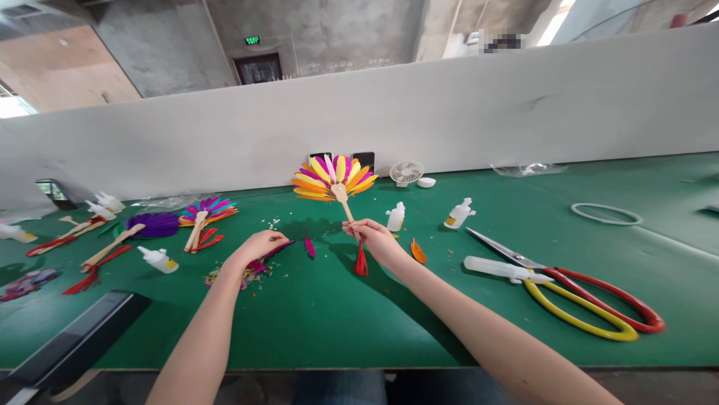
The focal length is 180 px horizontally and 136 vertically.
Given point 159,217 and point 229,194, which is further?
point 229,194

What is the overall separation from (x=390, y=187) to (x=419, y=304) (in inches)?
18.46

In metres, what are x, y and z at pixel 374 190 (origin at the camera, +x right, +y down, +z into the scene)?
(0.044, -0.056, 0.680)

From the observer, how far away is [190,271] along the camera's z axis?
306 mm

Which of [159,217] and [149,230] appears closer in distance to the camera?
[149,230]

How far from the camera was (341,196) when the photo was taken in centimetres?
36.8

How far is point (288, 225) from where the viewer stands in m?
0.462

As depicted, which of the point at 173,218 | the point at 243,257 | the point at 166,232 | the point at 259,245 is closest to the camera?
the point at 243,257

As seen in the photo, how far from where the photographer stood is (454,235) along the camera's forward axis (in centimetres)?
47.5

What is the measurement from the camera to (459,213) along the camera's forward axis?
0.468 meters

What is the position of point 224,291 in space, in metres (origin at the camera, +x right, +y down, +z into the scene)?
(-0.195, 0.175, 0.225)

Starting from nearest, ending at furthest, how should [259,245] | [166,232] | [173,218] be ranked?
[259,245]
[166,232]
[173,218]

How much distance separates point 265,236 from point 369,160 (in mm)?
476

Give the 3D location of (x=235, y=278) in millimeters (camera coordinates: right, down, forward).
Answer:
(-190, 159, 243)

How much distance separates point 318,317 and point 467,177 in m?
0.741

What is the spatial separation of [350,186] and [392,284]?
0.243 m

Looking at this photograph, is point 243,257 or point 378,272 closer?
point 243,257

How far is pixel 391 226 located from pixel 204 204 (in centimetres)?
55.6

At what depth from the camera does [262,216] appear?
0.492 meters

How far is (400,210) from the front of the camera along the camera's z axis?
0.431 meters

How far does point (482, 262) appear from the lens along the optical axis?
0.375 meters

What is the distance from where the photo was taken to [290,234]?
0.429 meters

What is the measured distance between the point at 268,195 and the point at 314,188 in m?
0.337
